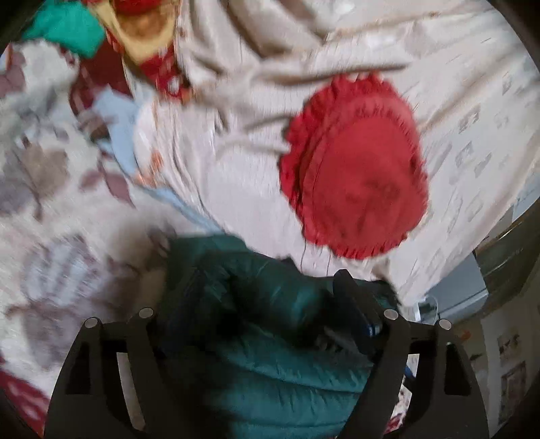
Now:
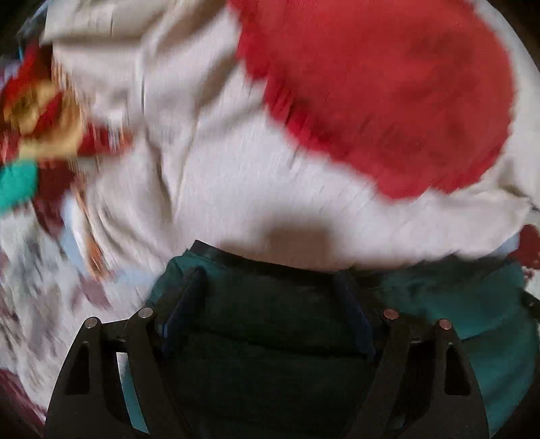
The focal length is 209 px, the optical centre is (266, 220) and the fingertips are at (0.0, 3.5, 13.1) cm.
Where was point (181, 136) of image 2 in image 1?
[232, 132]
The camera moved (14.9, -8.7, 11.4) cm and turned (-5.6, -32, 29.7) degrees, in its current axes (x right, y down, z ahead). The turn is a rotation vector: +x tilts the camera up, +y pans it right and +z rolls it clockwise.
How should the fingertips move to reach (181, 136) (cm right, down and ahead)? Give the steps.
In image 1: (232, 132)
Lens distortion: significant, but it mostly cancels in the depth
With the camera's turn undone = (232, 132) rotated by (5.6, 32, -29.7) degrees = (300, 106)
Parallax in x = 300 - 181 = 119 px
Pixels from centre = 300 - 266 = 34 px
Depth = (focal length · move right - pixels from centre · move ahead) / parallax = (209 · 14.9 - 34 · 11.4) / 119 = (3114.1 - 387.6) / 119 = 2726.5 / 119 = 22.9 cm
Right of the camera ≈ -10.6 cm
Down from the camera ≈ -10.5 cm
From the fingertips = (right, down, depth) - fingertips = (-10.6, -10.5, 22.9) - (0.0, 3.5, 13.1) = (-10.6, -14.0, 9.8) cm
Between the fingers? no
